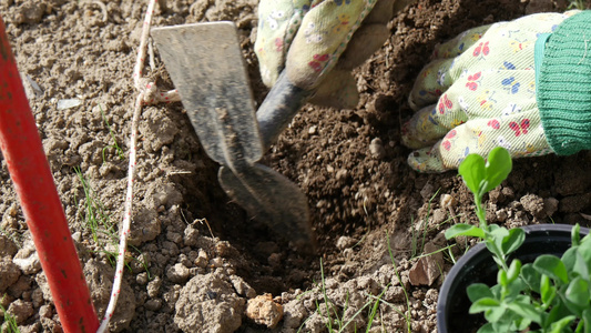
Prompt: Estimate the camera's range to the gardening trowel.
Response: 69.1 cm

Prompt: Estimate the camera's range to the trowel handle seen at (279, 109).
Response: 71.6 cm

Prompt: Estimate the camera's range to the floral patterned glove seen at (480, 96).
Response: 74.9 cm

Prompt: Estimate the camera's range to the seedling leaf seen at (497, 168).
Response: 56.8 cm

